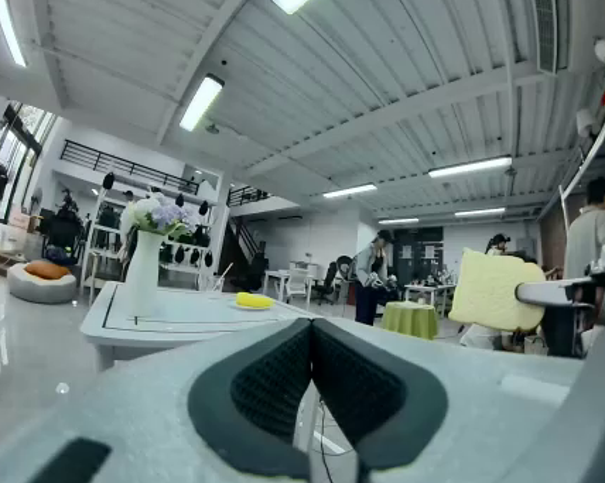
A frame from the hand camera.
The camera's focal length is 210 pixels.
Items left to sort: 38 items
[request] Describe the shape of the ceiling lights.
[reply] The ceiling lights are long, narrow rectangles.
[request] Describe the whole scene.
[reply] A dark two-fingered gripper points over a pale surface in a large, bright indoor workspace with a ribbed ceiling and strip lights. Nearby are a white vase of flowers, a bright yellow item on a table and a pale yellow padded-looking object on the right. Several people, tables and chairs are in the background.
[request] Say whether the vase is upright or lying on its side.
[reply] The vase is standing upright.
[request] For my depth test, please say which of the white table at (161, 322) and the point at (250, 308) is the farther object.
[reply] the point at (250, 308)
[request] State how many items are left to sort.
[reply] There are 38 items left to sort.
